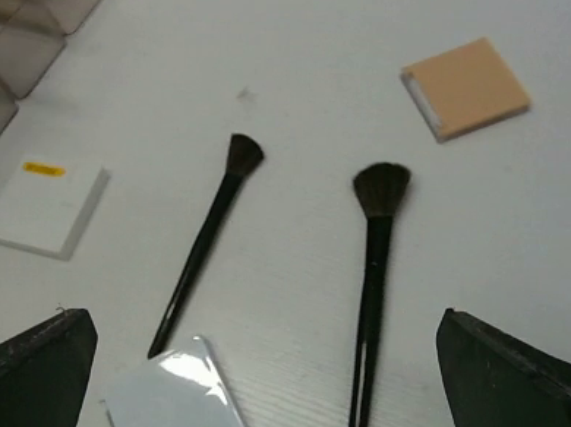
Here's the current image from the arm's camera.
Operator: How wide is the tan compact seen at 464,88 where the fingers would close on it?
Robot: Approx. 6.9 centimetres
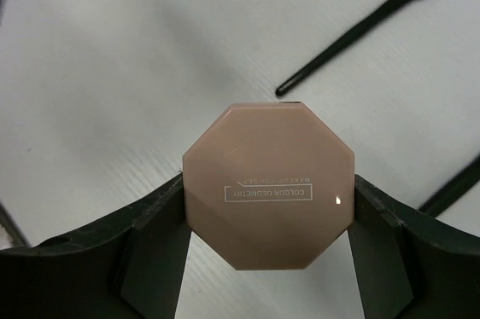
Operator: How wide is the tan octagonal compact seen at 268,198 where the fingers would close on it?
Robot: Approx. 6.1 centimetres
